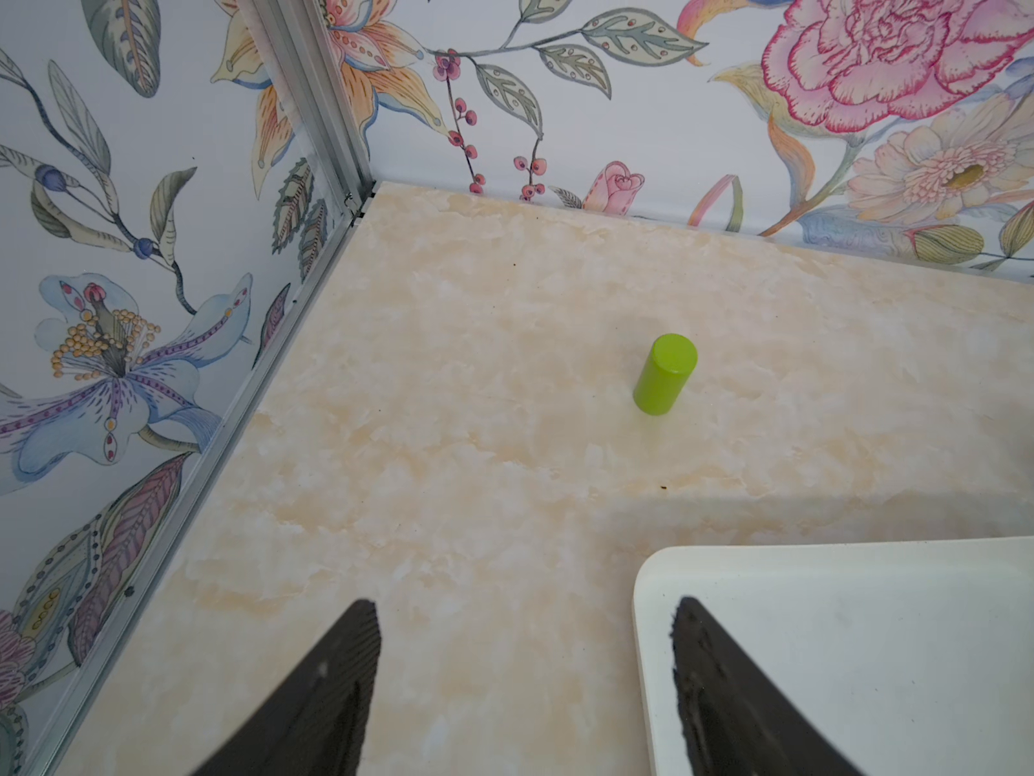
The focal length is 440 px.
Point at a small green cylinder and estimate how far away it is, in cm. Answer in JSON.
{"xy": [673, 354], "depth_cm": 27.8}
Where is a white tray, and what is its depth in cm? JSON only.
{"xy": [932, 648], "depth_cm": 25.0}
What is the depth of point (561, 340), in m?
0.35
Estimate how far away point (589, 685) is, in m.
0.24
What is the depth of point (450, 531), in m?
0.28
